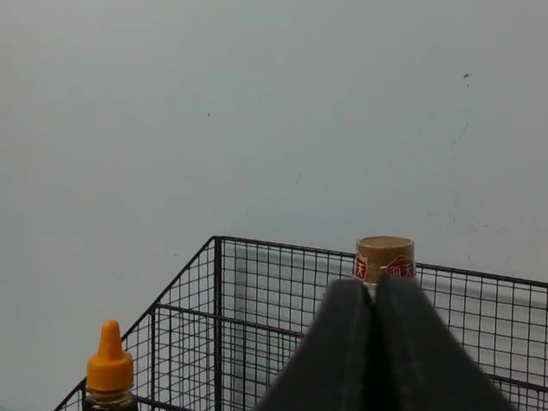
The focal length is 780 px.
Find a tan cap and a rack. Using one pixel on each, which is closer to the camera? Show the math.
Tan cap: at (383, 255), depth ~ 43.3 cm
Rack: at (513, 317), depth ~ 63.6 cm
Comparison: 43.3 < 63.6
Closer: tan cap
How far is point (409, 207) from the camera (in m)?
0.666
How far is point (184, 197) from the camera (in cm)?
77.7
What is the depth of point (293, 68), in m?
0.699
